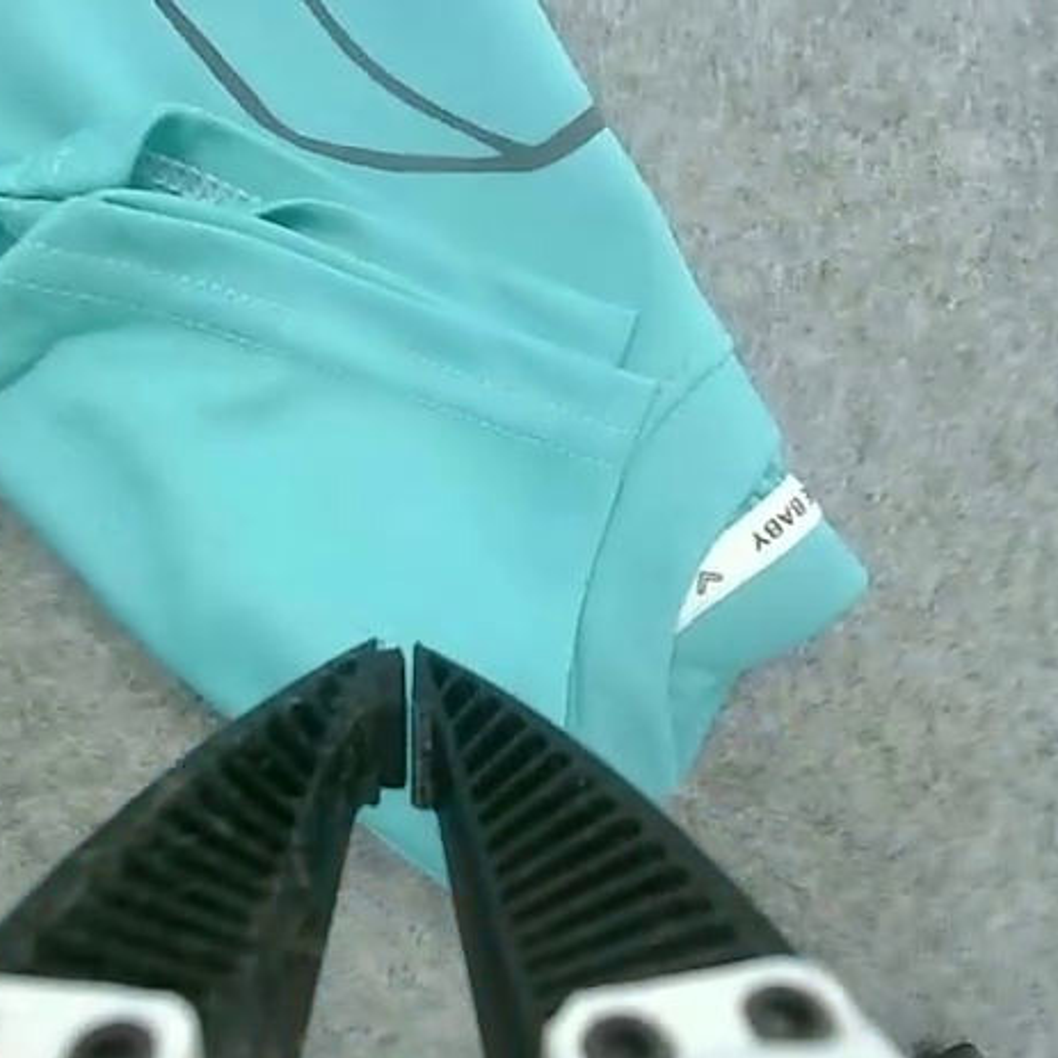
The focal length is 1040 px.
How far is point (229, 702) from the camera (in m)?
0.181
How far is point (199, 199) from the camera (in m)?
0.177
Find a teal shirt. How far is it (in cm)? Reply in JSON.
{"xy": [318, 343], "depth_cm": 18.3}
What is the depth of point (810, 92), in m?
0.208
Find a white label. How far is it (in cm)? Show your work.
Pixel: (750, 549)
Endpoints: (684, 601), (808, 496)
Apparent size = √((808 − 684)² + (601 − 496)²) = 162 px
Actual size ≈ 3.0 cm
Depth = focal length × actual size ÷ apparent size = 1040 × 3.0 ÷ 162 = 19.3 cm
